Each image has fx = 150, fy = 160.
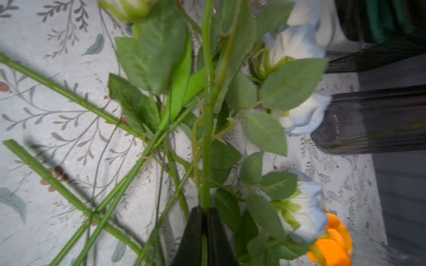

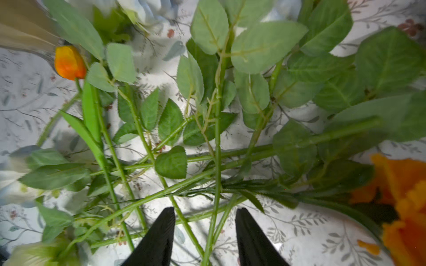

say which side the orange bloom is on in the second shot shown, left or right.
left
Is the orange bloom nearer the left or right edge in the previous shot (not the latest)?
right
